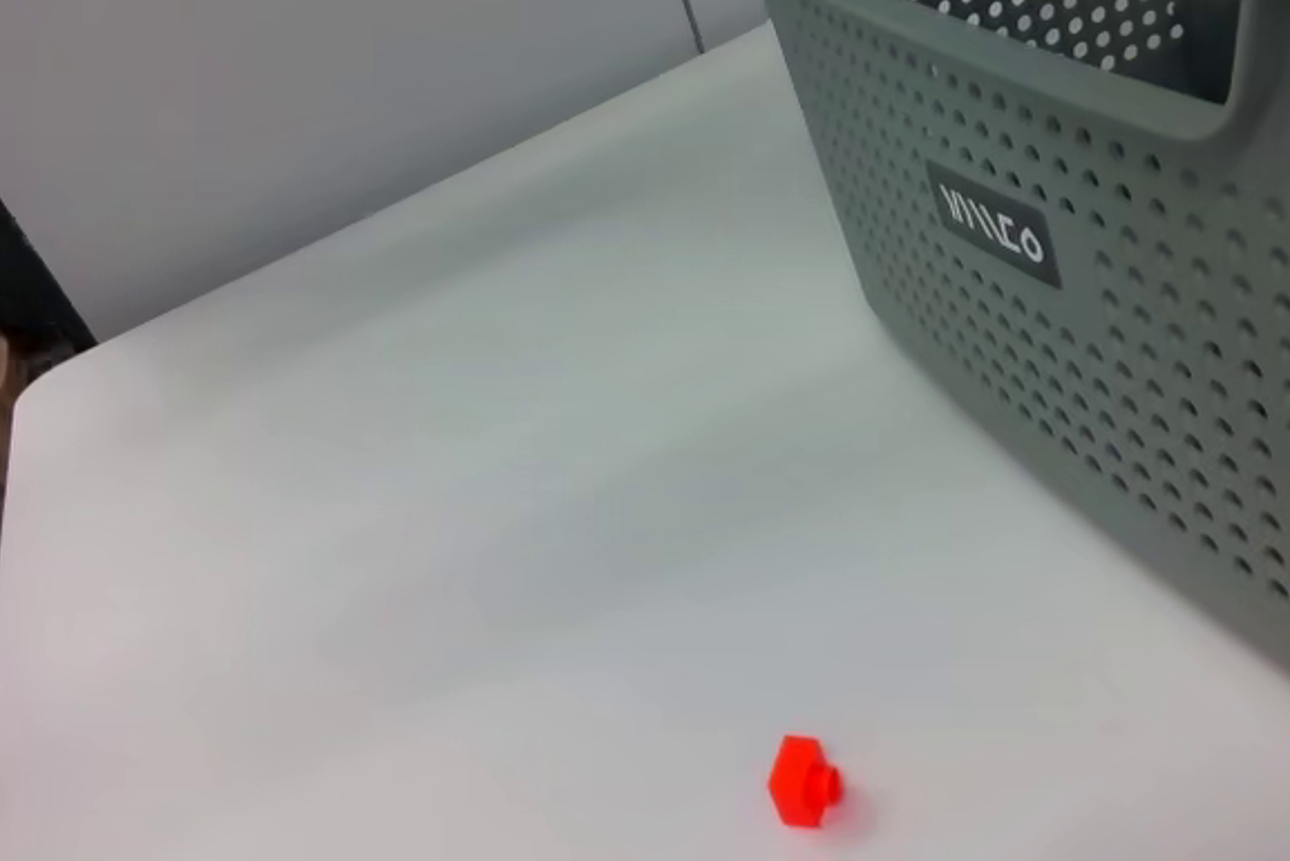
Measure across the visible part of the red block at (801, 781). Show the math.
Actual size ≈ 1.9 cm
Edge pixels: (772, 771), (842, 796)
Apparent size = √((842 − 772)² + (796 − 771)²) = 74 px
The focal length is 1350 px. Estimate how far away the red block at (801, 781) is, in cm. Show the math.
Distance = focal length × actual size / apparent size = 1350 × 1.9 / 74 = 34.7 cm
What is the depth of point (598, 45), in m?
0.80
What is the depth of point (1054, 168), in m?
0.29
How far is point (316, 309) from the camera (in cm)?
68.1
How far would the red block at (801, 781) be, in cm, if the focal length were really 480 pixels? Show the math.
Distance = focal length × actual size / apparent size = 480 × 1.9 / 74 = 12.3 cm
